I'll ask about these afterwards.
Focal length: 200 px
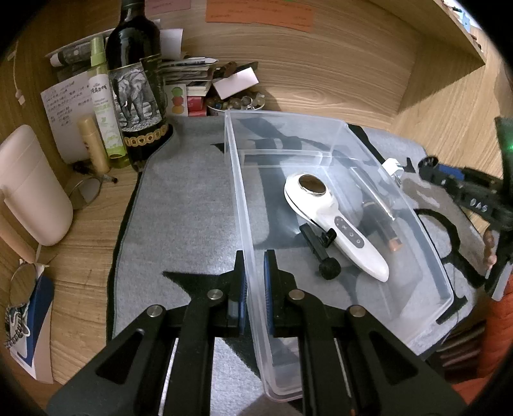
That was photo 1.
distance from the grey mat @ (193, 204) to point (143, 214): 2.4 in
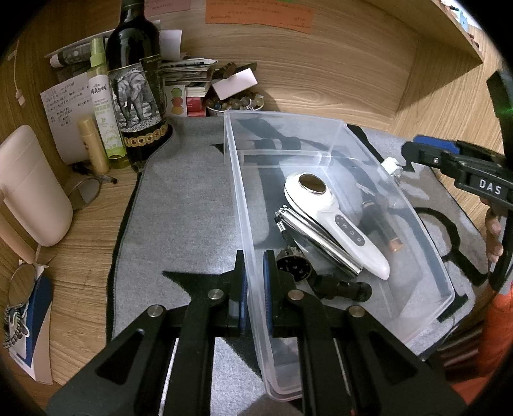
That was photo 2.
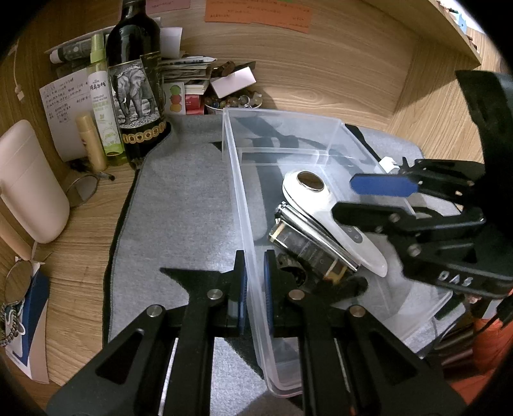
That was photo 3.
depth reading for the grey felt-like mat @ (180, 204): 8.1 in
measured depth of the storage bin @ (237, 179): 5.3 in
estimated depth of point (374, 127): 18.7 in
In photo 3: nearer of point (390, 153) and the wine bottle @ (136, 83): the wine bottle @ (136, 83)
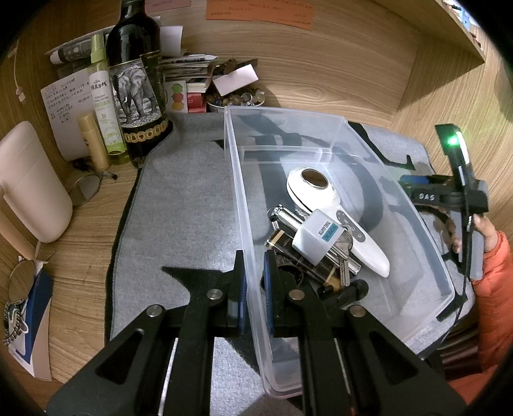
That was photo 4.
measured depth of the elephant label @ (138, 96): 6.7 in
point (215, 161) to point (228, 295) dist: 8.1 in
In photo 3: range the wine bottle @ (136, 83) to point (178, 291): 8.7 in
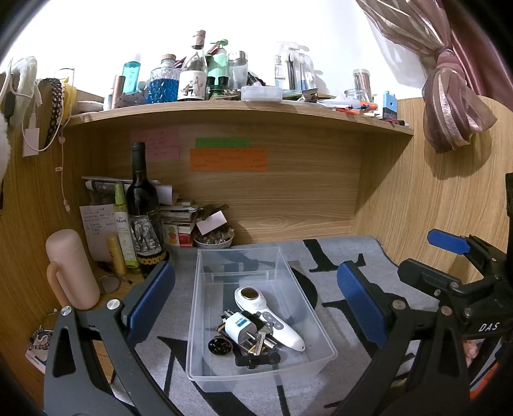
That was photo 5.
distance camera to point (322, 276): 16.1 in
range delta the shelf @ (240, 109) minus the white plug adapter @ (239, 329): 2.5 in
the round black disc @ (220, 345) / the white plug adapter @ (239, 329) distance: 1.6 in
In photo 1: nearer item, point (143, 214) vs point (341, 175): point (143, 214)
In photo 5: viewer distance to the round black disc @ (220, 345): 8.6 in
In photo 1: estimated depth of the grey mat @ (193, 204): 8.4 in
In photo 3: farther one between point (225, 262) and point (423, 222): point (225, 262)
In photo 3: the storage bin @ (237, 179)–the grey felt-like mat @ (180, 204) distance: 4.1 in
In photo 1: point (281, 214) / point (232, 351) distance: 5.8 in
